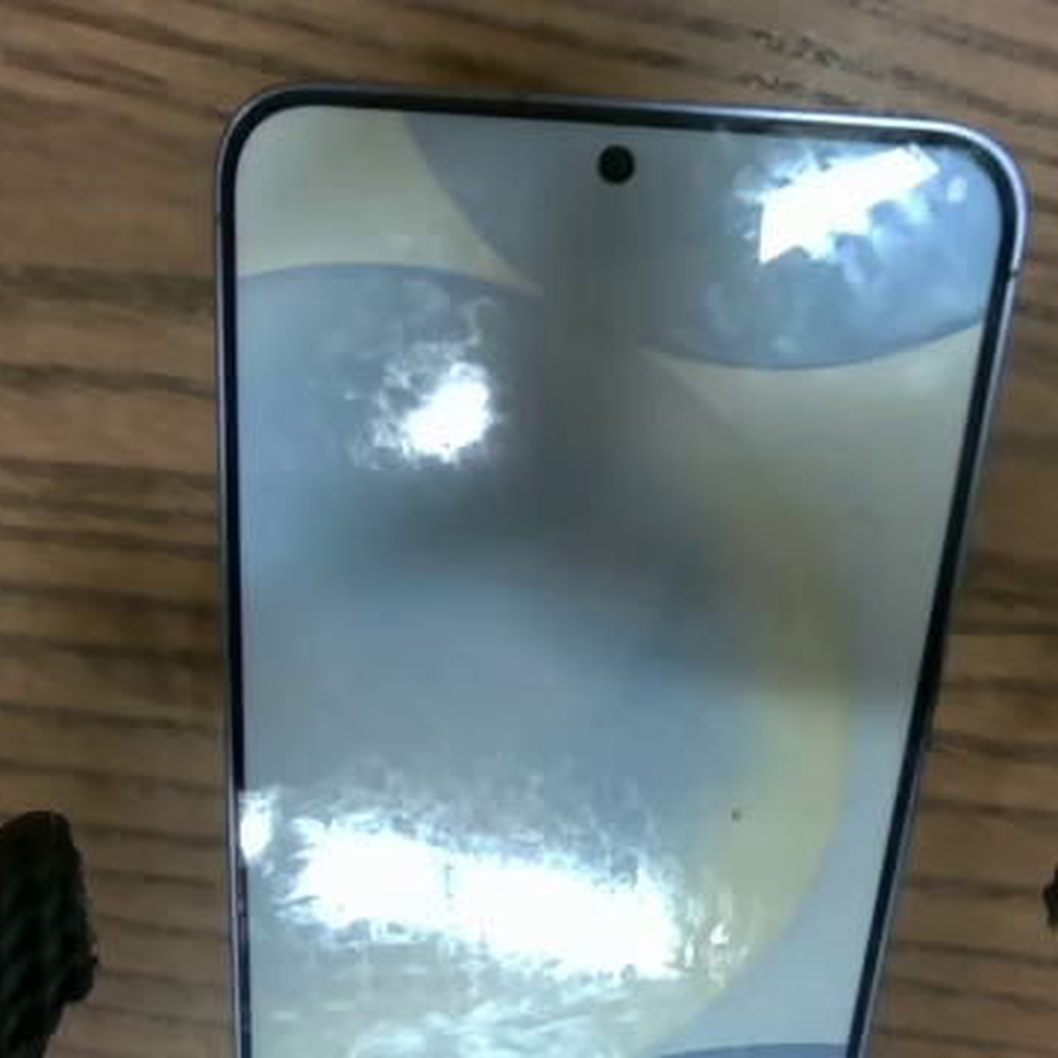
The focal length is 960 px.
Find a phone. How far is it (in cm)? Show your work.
Location: (612, 324)
Endpoints: (227, 571), (956, 571)
Size in pixels = 956 − 227 = 729 px
Real size ≈ 7.9 cm
Distance from the camera = focal length × real size ÷ size in pixels = 960 × 7.9 ÷ 729 = 10.4 cm
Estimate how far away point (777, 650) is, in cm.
10.5
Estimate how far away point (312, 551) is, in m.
0.10
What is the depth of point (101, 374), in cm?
10.3
